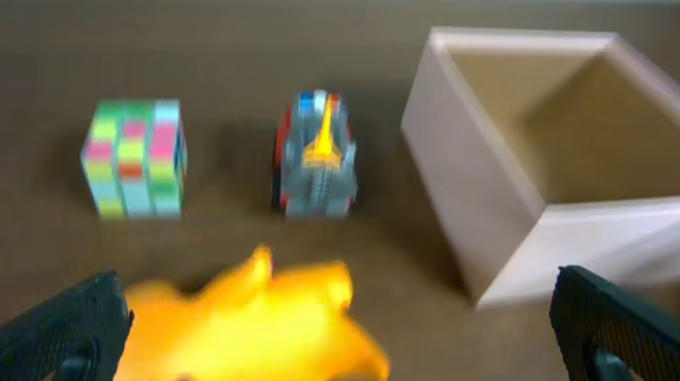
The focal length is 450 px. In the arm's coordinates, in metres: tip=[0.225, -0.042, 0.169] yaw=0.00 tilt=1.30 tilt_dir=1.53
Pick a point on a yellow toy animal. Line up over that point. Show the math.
Yellow toy animal: at (264, 328)
Where the gripper would land: below the image
Error right in the image ≈ -0.020 m
Error up in the image ≈ 0.050 m
Image right, in the arm's axes = (cos(yaw), sin(yaw)) = (cos(0.00), sin(0.00)) = (1.000, 0.000)
Image up, in the arm's axes = (-sin(yaw), cos(yaw)) = (0.000, 1.000)
Move = error right * image right + error up * image up = -0.020 * (1.000, 0.000) + 0.050 * (0.000, 1.000) = (-0.020, 0.050) m
Goal = tip + move = (0.225, -0.042) + (-0.020, 0.050) = (0.205, 0.008) m
Distance to move = sqrt((-0.020)^2 + 0.050^2) = 0.054 m
Lined up already (within 0.02 m)? 0.054 >= 0.02, so no
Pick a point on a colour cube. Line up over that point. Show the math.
Colour cube: at (136, 146)
Where the gripper would land: below the image
Error right in the image ≈ -0.120 m
Error up in the image ≈ 0.166 m
Image right, in the arm's axes = (cos(yaw), sin(yaw)) = (cos(0.00), sin(0.00)) = (1.000, 0.000)
Image up, in the arm's axes = (-sin(yaw), cos(yaw)) = (0.000, 1.000)
Move = error right * image right + error up * image up = -0.120 * (1.000, 0.000) + 0.166 * (0.000, 1.000) = (-0.120, 0.166) m
Goal = tip + move = (0.225, -0.042) + (-0.120, 0.166) = (0.105, 0.124) m
Distance to move = sqrt((-0.120)^2 + 0.166^2) = 0.205 m
Lined up already (within 0.02 m)? 0.205 >= 0.02, so no
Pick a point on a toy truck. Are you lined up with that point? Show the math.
Toy truck: at (313, 149)
Where the gripper would land: below the image
Error right in the image ≈ -0.004 m
Error up in the image ≈ 0.163 m
Image right, in the arm's axes = (cos(yaw), sin(yaw)) = (cos(0.00), sin(0.00)) = (1.000, 0.000)
Image up, in the arm's axes = (-sin(yaw), cos(yaw)) = (0.000, 1.000)
Move = error right * image right + error up * image up = -0.004 * (1.000, 0.000) + 0.163 * (0.000, 1.000) = (-0.004, 0.163) m
Goal = tip + move = (0.225, -0.042) + (-0.004, 0.163) = (0.221, 0.121) m
Distance to move = sqrt((-0.004)^2 + 0.163^2) = 0.163 m
Lined up (within 0.02 m)? 0.163 >= 0.02, so no
